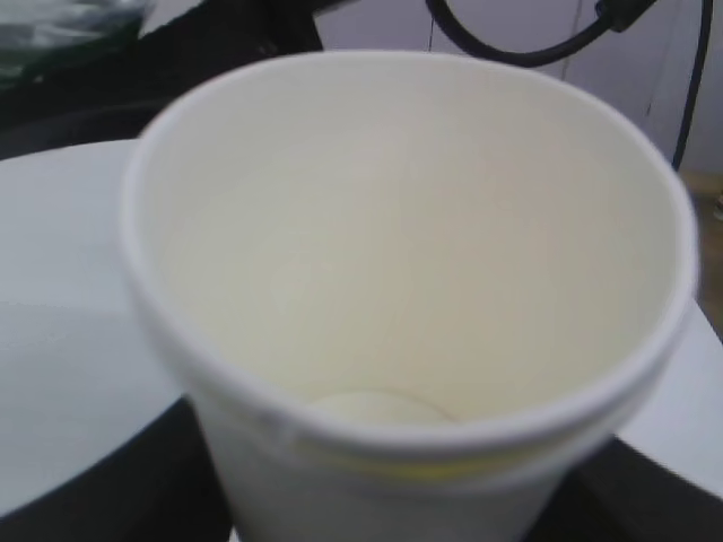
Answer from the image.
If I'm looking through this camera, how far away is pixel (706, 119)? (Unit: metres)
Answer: about 1.116m
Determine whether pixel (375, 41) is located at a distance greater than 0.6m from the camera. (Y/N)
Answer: Y
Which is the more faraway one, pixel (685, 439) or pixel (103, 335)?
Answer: pixel (103, 335)
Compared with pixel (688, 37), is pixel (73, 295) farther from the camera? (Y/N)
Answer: N
